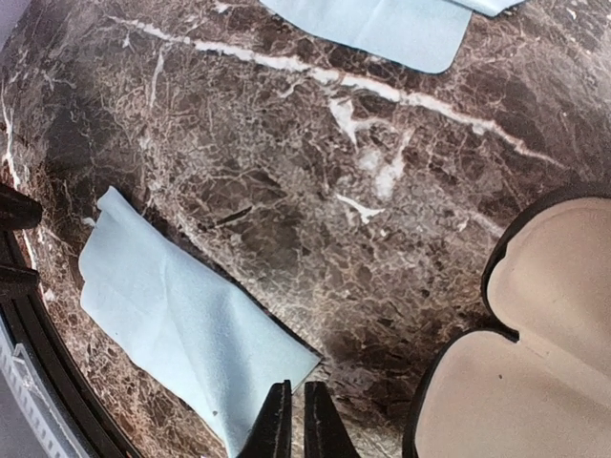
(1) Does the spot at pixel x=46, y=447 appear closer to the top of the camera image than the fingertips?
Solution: no
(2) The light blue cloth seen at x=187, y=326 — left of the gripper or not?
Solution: yes
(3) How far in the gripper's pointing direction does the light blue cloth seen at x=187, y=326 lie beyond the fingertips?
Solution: about 35 mm
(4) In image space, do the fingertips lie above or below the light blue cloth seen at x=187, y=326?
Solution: below
